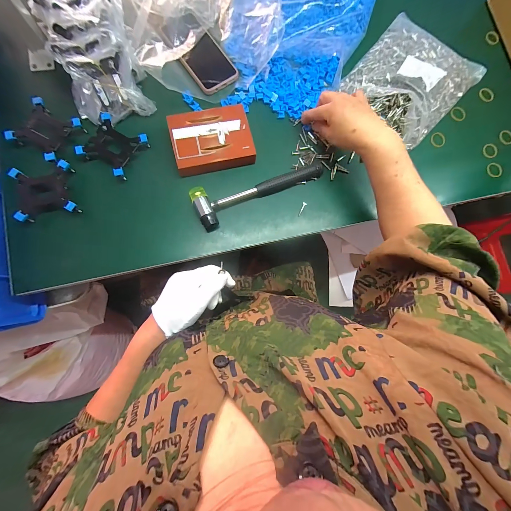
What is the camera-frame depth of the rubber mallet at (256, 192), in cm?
42.9
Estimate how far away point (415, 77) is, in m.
0.445
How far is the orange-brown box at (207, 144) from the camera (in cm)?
42.3
